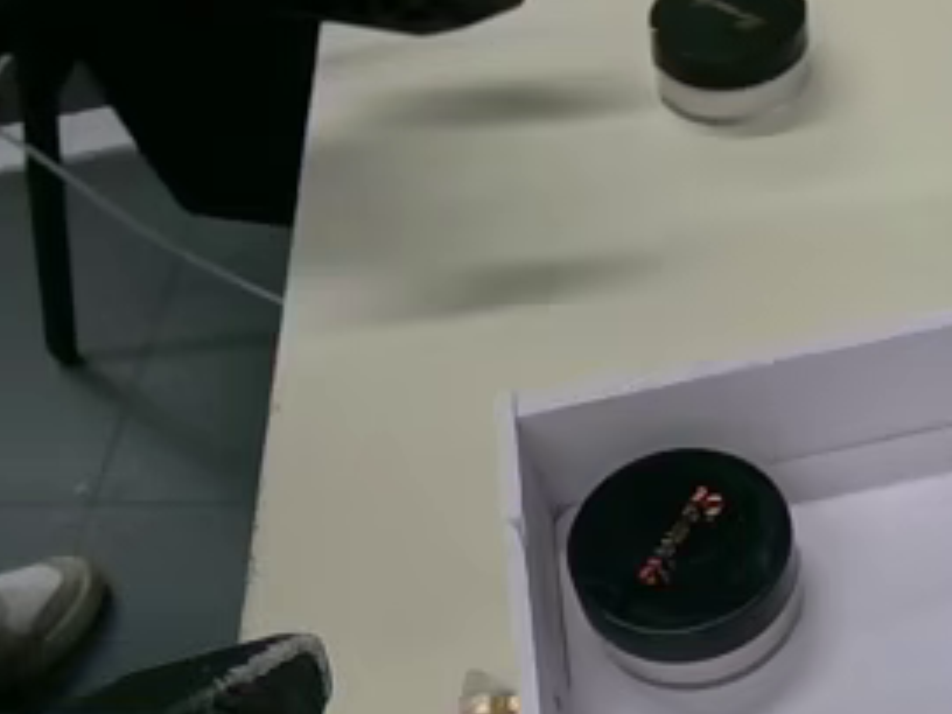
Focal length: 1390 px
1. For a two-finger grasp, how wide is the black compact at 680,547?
about 0.050 m
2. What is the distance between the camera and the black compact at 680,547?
about 0.314 m
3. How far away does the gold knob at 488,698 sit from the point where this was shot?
about 0.311 m
